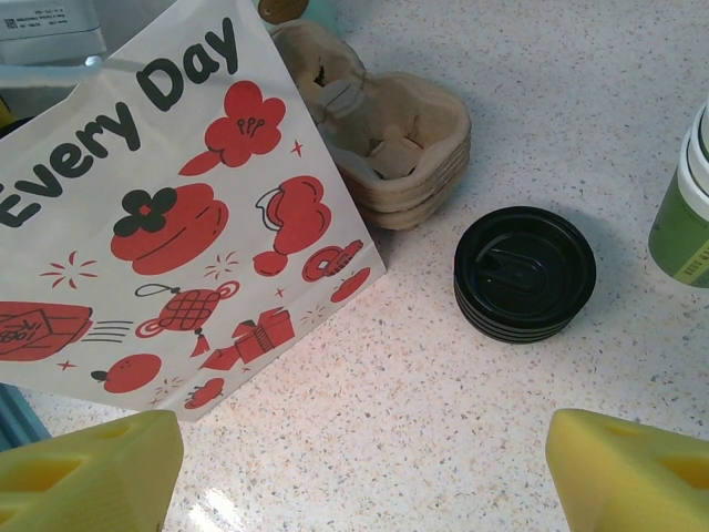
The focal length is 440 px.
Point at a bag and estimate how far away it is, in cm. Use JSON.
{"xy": [183, 229], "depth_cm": 21.6}
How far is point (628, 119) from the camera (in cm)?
37.8
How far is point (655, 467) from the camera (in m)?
0.065
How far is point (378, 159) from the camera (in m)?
0.365
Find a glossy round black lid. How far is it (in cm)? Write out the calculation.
Location: (525, 265)
Opposite edges: (454, 274), (595, 274)
Apparent size = 595 - 454 = 141 px
Physical size ≈ 8.9 cm
Distance = focal length · physical size / apparent size = 440 · 8.9 / 141 = 27.8 cm
